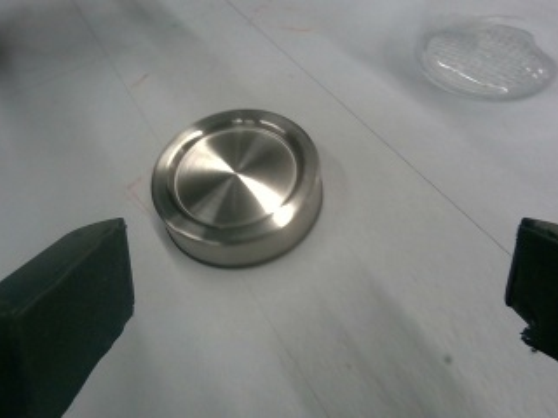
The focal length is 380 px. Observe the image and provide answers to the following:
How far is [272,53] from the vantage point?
0.757ft

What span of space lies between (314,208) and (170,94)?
0.387 ft

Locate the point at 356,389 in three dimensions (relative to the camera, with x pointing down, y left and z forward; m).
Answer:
(0.060, -0.026, 0.125)

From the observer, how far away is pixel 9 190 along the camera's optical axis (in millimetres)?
191

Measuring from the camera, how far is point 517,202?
6.19 inches

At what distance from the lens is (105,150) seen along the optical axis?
7.83 inches

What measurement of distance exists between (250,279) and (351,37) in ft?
0.545

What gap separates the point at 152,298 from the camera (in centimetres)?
15.1

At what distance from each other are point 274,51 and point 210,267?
145mm

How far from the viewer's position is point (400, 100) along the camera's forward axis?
19.8 centimetres

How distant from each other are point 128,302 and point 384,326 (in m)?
0.091

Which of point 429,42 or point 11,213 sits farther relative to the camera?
point 429,42

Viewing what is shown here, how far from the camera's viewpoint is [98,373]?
137 millimetres

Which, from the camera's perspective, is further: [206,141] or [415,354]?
[206,141]

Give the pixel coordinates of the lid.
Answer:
(238, 183)

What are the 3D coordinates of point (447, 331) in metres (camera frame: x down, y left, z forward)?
(0.043, -0.059, 0.132)

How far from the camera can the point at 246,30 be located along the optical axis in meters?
0.246

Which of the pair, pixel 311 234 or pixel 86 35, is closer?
pixel 311 234
